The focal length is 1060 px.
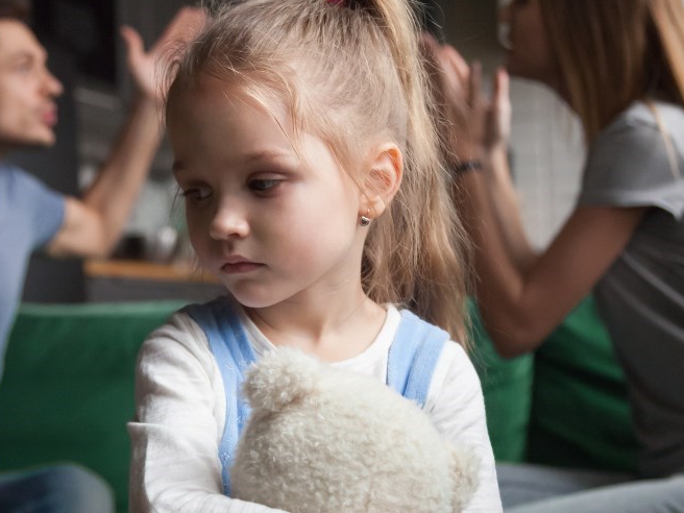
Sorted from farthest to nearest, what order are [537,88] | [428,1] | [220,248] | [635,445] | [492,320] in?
1. [537,88]
2. [635,445]
3. [492,320]
4. [428,1]
5. [220,248]

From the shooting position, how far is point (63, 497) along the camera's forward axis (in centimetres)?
149

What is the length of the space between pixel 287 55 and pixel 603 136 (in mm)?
716

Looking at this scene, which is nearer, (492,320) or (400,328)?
(400,328)

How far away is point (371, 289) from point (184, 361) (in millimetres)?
159

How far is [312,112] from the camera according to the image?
69 centimetres

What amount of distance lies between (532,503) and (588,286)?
272 millimetres

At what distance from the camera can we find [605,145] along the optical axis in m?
1.32

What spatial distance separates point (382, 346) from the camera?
2.38ft

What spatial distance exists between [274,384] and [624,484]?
2.79 feet

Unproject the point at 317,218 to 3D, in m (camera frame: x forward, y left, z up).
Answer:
(0.68, 0.02, 0.02)

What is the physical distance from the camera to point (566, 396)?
6.13 ft

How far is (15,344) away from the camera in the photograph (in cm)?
200

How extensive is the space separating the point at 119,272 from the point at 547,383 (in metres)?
2.12

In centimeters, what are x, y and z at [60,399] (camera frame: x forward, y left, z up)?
(196, 52, -27)

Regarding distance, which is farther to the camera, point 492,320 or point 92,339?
point 92,339

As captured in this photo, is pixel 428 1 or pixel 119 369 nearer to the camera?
pixel 428 1

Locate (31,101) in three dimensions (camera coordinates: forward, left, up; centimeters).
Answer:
(190, 56, 28)

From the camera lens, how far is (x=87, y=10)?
4326mm

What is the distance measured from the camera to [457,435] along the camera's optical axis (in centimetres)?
71

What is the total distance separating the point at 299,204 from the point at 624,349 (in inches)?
32.9

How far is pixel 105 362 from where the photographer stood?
1.97 m

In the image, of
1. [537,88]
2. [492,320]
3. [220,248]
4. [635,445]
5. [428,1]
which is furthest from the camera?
[537,88]
